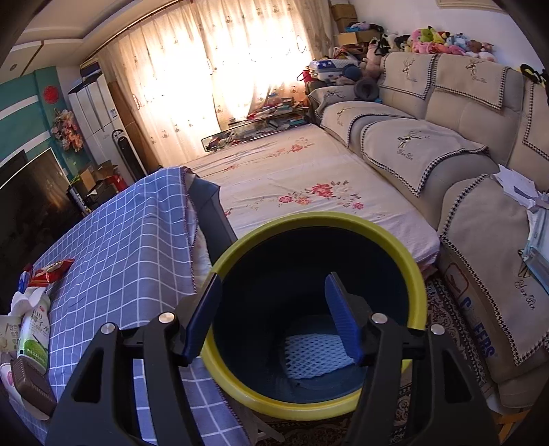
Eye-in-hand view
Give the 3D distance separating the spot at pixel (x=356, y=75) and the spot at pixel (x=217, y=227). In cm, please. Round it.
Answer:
around 198cm
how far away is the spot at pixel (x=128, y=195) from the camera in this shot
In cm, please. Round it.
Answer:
around 34cm
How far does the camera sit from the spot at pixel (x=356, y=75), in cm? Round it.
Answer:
around 151cm
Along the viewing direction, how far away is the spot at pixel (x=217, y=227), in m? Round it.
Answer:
around 0.50m
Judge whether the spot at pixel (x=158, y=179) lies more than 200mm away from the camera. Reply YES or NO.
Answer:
YES
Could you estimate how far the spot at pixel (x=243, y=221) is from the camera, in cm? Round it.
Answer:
around 108cm
